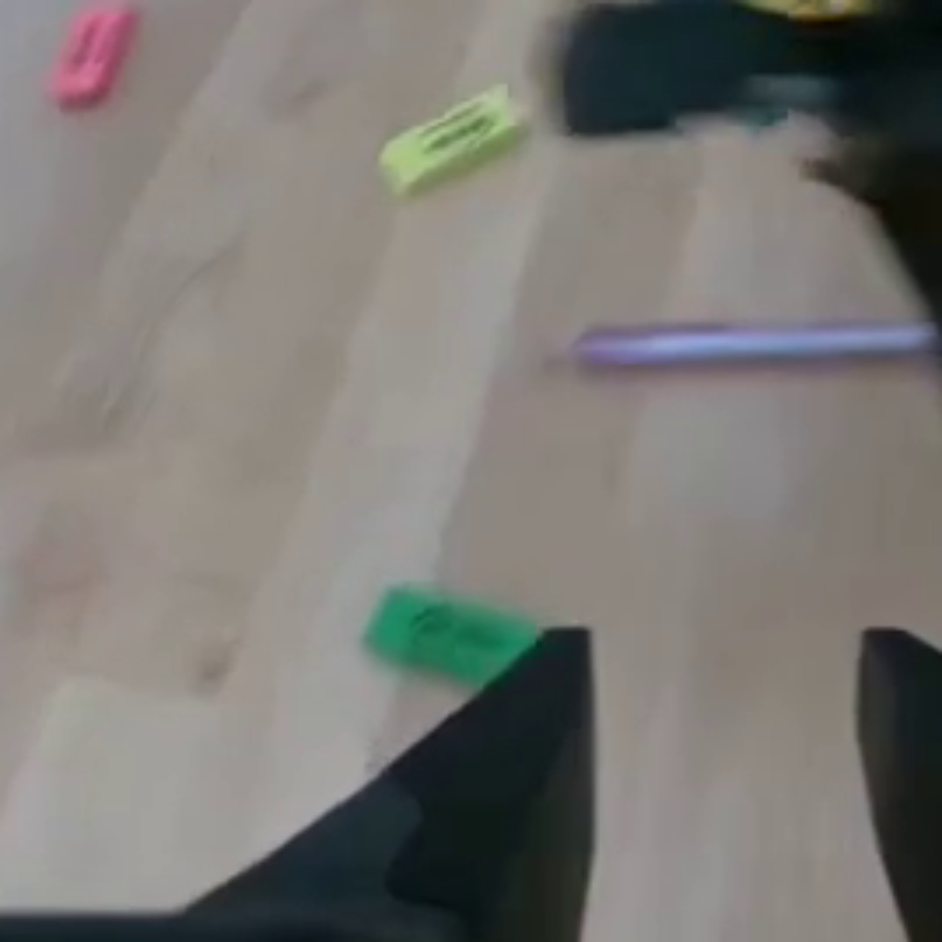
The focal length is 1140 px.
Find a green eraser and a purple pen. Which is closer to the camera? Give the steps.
Green eraser: pixel (435, 148), depth: about 38.2 cm
Purple pen: pixel (663, 341), depth: about 33.8 cm
Depths: 33.8 < 38.2
Answer: purple pen
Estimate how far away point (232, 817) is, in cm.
28.6
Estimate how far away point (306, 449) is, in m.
0.335
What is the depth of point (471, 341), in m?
0.349
